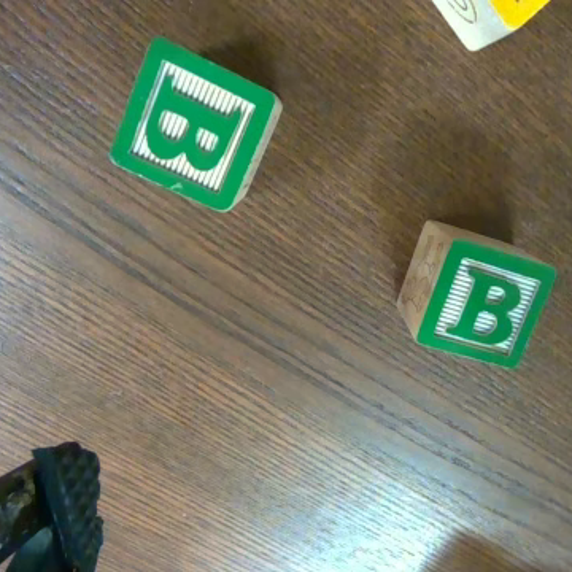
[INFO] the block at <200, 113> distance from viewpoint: 4.6 in
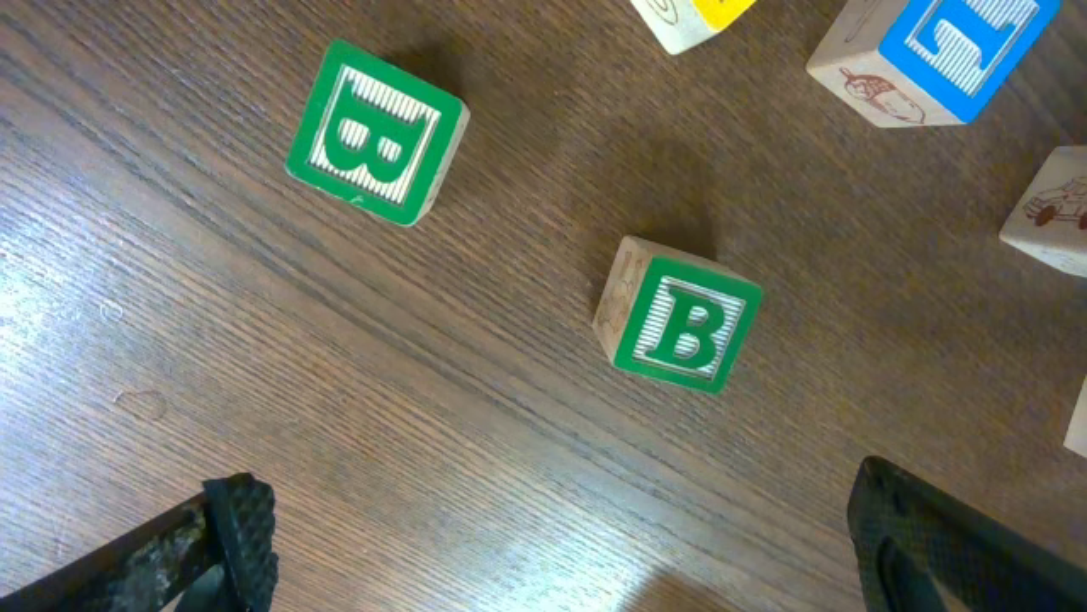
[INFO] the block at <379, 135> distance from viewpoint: 4.6 in
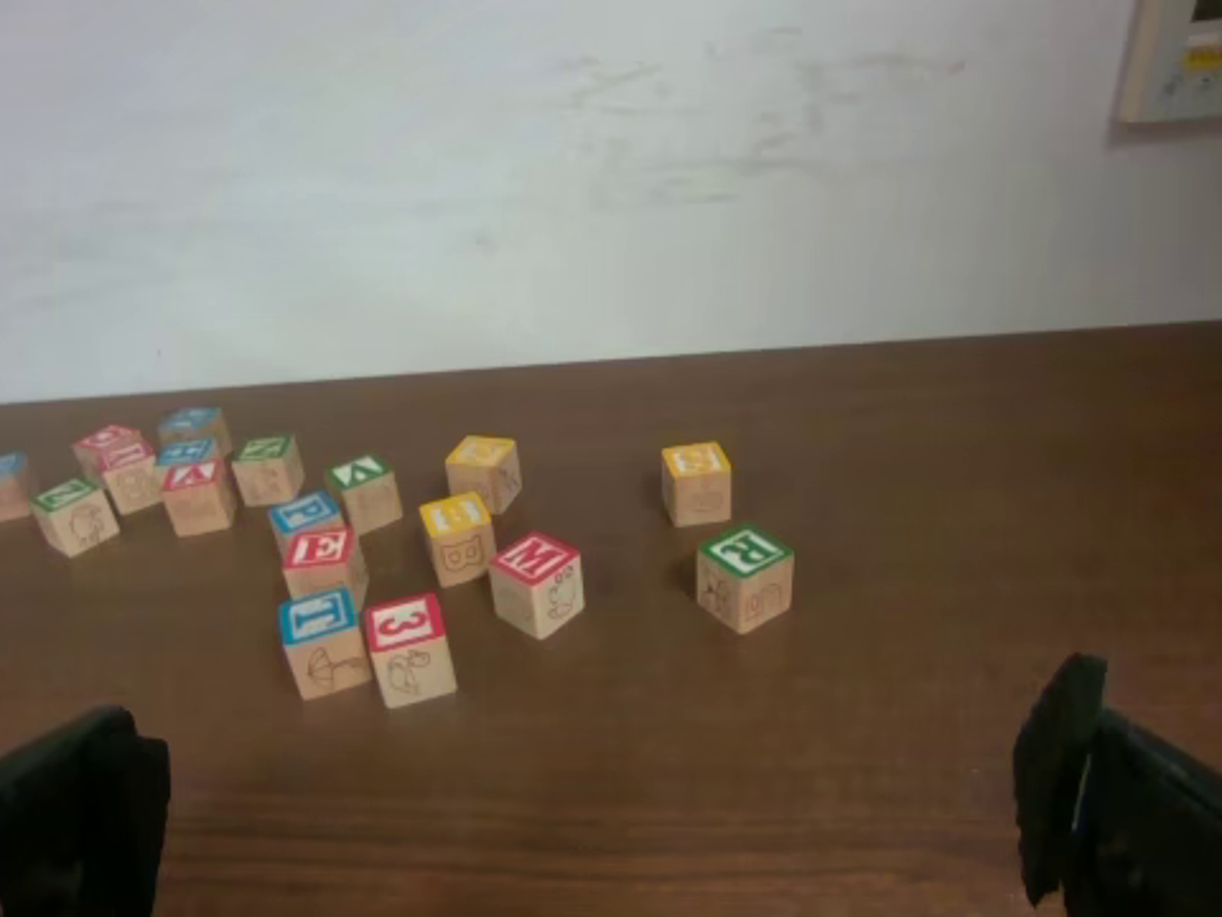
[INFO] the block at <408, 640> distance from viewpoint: 12.9 in
